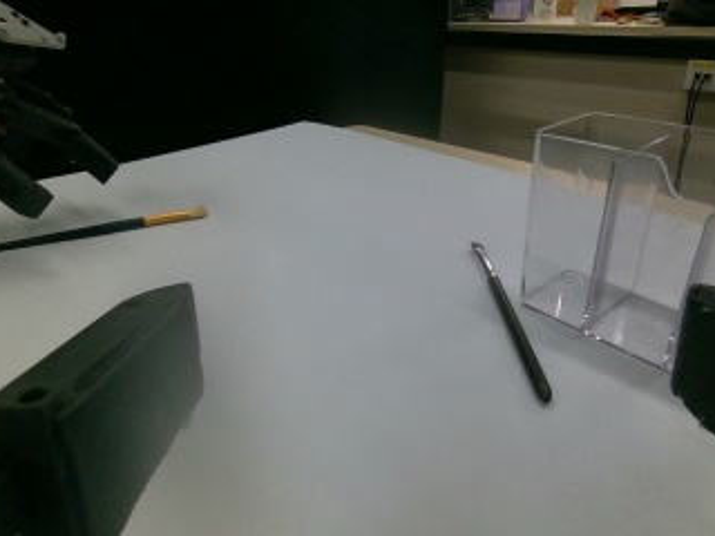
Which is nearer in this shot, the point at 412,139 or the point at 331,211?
the point at 331,211

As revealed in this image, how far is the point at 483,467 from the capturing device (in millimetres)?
182

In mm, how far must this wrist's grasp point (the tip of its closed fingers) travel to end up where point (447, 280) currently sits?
199

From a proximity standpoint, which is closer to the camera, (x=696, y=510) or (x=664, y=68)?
(x=696, y=510)

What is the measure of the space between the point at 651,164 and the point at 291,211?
11.55 inches

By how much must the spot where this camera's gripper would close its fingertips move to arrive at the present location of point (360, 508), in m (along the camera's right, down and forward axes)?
(-0.015, 0.079, 0.061)

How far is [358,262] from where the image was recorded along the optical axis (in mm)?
334

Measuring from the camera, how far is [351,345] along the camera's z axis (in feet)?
0.84

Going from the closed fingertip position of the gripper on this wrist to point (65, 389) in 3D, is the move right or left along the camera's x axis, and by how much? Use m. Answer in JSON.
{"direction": "left", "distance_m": 0.049}

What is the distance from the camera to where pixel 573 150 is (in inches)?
8.56

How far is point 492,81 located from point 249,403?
165.9cm

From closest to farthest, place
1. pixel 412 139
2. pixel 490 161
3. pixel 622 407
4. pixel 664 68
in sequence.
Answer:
pixel 622 407 → pixel 490 161 → pixel 412 139 → pixel 664 68

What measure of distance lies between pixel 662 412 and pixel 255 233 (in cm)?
29.4

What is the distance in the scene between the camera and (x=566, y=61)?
1423mm

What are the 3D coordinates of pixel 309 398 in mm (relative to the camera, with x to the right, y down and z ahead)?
(-21, 59, 223)

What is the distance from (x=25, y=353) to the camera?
0.27 meters

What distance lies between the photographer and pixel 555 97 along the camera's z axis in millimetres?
1490

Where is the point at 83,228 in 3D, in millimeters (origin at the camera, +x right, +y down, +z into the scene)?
(-217, -31, 399)

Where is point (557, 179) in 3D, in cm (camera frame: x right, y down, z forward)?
(9.7, -4.3, 23.0)

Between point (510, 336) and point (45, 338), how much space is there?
0.25 metres

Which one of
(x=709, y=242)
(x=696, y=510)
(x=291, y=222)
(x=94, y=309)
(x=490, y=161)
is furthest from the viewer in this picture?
(x=490, y=161)

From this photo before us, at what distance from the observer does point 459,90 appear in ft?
5.74

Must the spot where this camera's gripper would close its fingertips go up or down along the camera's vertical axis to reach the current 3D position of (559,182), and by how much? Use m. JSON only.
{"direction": "up", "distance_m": 0.048}

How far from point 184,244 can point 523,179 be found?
31.1 centimetres

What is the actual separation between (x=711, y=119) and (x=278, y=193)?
1278 mm

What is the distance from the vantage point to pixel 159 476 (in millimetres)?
191

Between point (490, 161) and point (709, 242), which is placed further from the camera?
point (490, 161)
